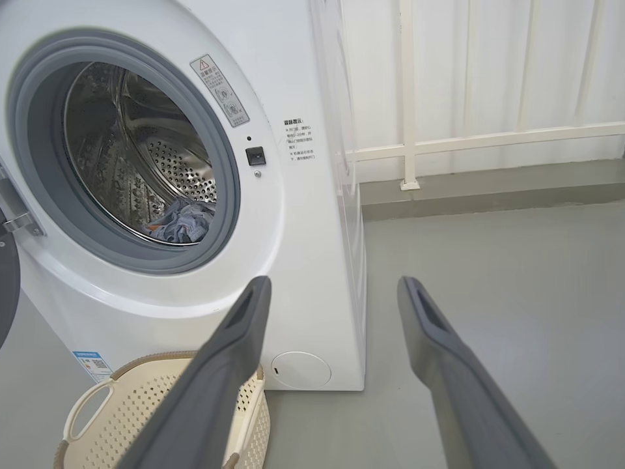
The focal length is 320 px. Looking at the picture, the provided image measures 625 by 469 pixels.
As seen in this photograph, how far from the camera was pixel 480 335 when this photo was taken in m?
0.64

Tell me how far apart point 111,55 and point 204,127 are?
0.12 m

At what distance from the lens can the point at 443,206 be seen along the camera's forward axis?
1.13 m

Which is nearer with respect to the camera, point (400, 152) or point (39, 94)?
point (39, 94)

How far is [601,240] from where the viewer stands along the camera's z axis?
842mm

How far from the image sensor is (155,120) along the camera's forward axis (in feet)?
2.26

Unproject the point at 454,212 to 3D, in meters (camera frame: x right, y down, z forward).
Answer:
(0.511, -0.078, 1.136)

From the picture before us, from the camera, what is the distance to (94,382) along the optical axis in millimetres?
704

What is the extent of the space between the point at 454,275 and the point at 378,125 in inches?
21.94

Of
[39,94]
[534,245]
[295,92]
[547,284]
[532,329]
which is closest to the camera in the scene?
[295,92]

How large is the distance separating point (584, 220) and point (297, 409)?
1.01m

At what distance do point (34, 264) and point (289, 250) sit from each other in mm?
421

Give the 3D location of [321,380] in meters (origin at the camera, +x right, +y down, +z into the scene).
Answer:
(0.016, 0.249, 0.550)

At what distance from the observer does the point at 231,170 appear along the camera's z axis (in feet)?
1.33

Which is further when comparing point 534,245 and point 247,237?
point 534,245

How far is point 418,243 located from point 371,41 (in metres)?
0.64

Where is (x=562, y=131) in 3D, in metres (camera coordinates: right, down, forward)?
(0.814, -0.336, 1.000)

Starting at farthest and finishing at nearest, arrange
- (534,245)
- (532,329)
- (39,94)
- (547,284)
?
(534,245) > (547,284) > (532,329) > (39,94)

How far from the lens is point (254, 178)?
40.6 cm

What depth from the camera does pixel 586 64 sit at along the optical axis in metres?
0.91

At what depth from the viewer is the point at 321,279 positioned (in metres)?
0.44

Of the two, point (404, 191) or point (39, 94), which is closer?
point (39, 94)

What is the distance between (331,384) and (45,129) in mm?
576
